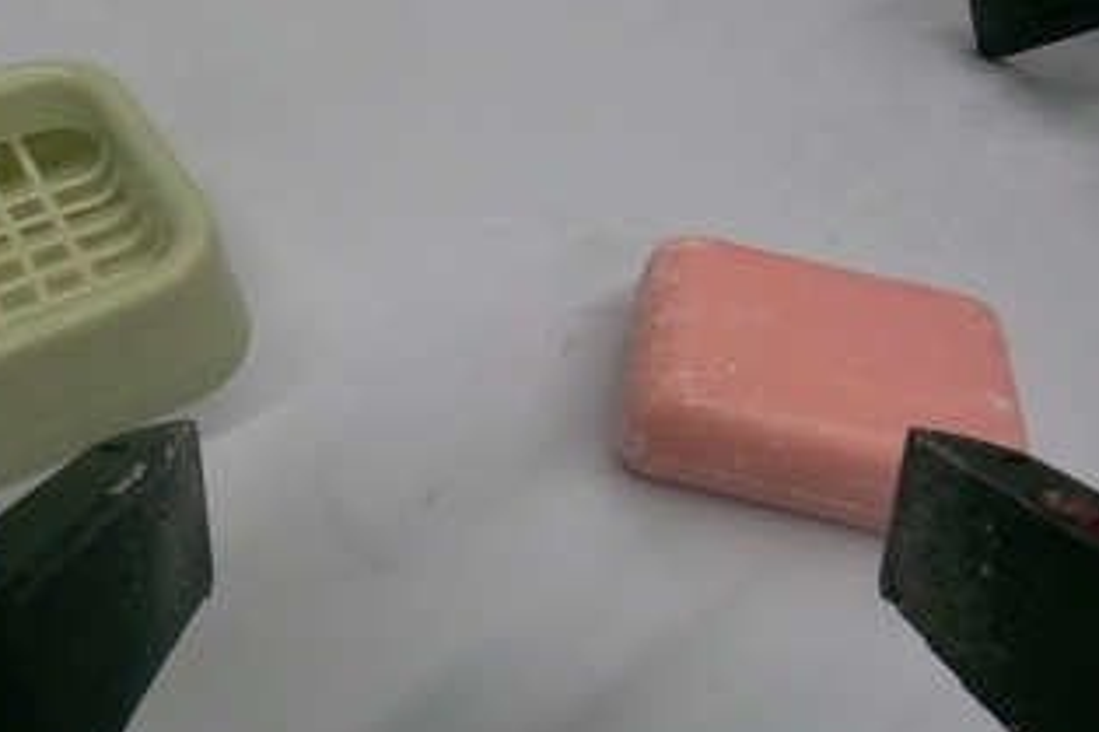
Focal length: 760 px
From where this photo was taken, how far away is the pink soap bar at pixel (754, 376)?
around 5.7 inches
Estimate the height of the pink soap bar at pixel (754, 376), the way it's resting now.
around 1.2 inches
